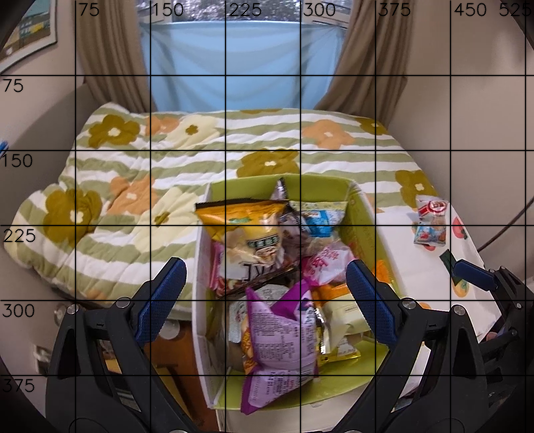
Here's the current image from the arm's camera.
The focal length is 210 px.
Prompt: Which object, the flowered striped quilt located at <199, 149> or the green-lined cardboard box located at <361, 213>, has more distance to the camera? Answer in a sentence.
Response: That's the flowered striped quilt.

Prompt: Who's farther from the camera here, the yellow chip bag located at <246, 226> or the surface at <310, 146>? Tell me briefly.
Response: Looks like the surface at <310, 146>.

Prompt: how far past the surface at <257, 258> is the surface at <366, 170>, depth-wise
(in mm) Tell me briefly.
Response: 682 mm.

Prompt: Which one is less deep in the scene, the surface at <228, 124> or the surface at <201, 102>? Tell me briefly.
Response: Should be the surface at <228, 124>.

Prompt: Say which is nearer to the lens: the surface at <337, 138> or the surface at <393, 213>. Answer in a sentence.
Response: That's the surface at <393, 213>.

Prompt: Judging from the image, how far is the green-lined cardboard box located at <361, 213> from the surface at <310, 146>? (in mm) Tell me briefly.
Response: About 752 mm apart.

